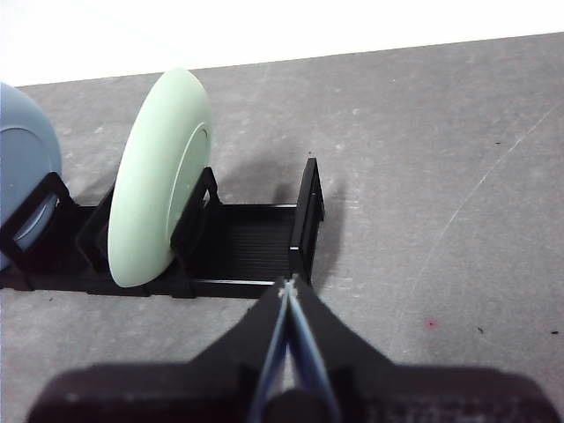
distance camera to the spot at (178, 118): 11.5 in
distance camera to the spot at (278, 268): 15.4 in
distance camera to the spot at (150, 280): 13.9 in
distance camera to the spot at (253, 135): 22.8 in
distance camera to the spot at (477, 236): 15.0 in
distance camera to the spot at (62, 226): 18.7 in
